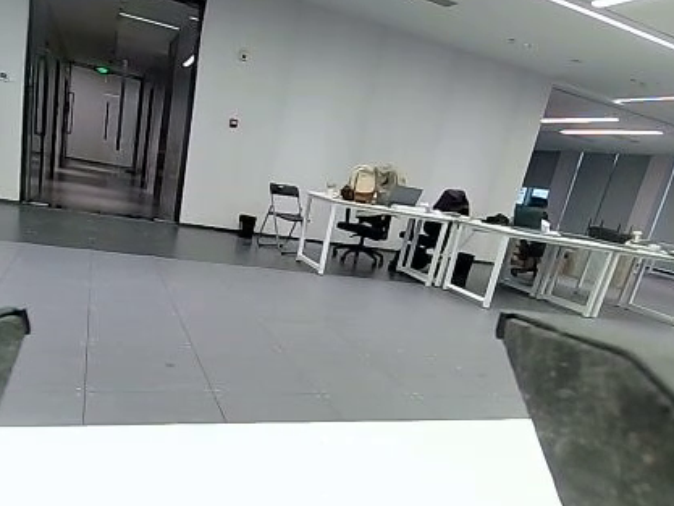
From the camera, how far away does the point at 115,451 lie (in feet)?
1.171

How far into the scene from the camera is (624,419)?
7.4 centimetres

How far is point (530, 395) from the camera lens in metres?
0.095

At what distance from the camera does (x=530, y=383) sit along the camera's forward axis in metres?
0.095

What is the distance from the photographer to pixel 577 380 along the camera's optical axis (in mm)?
82

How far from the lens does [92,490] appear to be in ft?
1.030

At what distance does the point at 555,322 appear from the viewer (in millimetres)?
91

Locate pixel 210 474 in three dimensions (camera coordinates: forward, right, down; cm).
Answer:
(36.2, -9.8, 17.3)

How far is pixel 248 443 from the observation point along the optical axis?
0.414m

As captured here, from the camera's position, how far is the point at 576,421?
82mm
